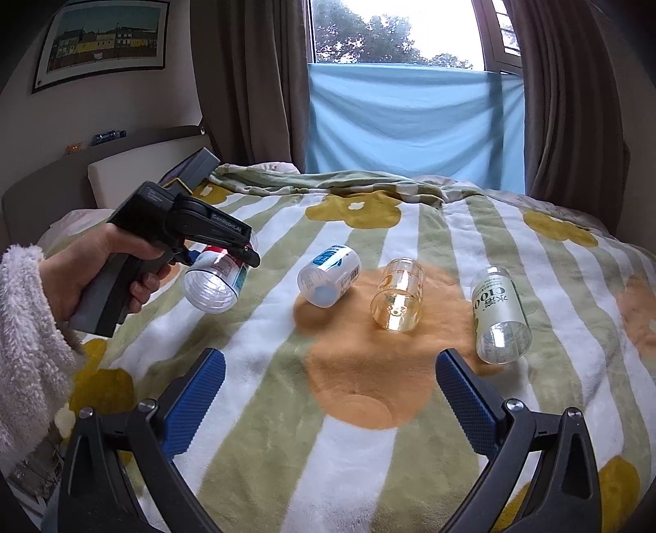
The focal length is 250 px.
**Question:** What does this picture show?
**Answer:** A person in a fluffy white sleeve uses a black hand-held gripper on one of four clear containers lying on a bed with a striped, patterned cover.

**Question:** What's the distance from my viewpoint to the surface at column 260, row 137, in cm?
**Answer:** 98.6 cm

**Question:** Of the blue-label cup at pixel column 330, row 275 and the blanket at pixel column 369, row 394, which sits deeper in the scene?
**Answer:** The blue-label cup

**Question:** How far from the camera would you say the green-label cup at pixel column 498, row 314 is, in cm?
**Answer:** 20.1 cm

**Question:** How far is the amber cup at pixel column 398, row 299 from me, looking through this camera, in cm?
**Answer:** 29.4 cm

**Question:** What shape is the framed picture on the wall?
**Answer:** Rectangular

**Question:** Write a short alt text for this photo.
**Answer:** A hand-held gripper picking up a clear container from a bed by a window.

